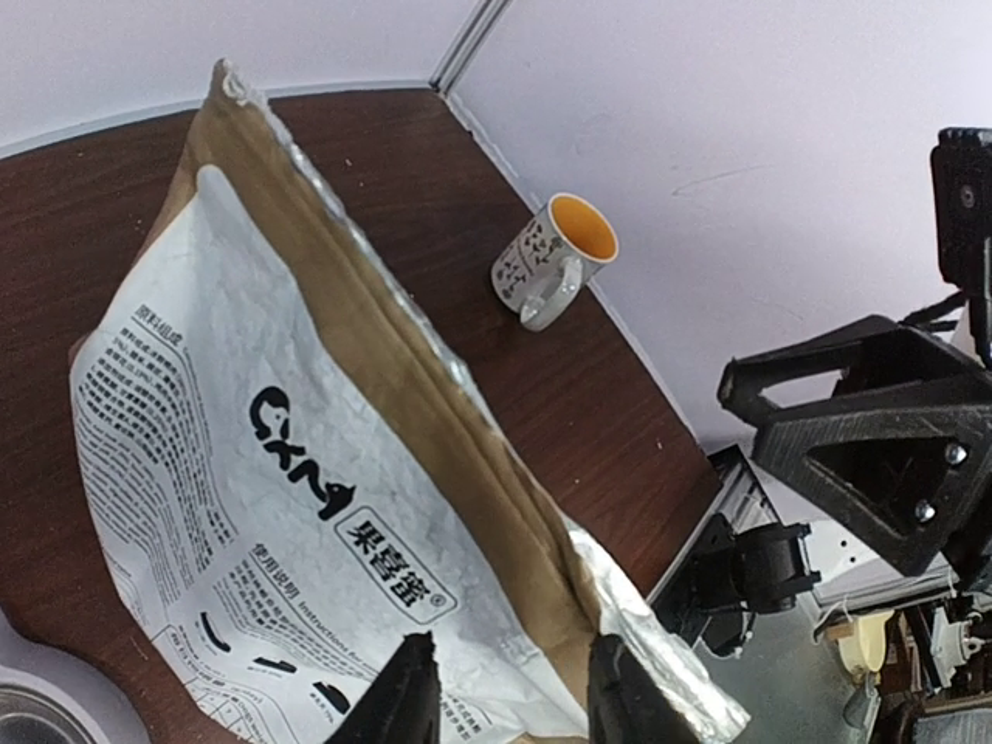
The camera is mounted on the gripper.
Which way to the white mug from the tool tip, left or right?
right
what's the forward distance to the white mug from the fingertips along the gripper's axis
~0.423 m
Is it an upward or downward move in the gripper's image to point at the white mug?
up
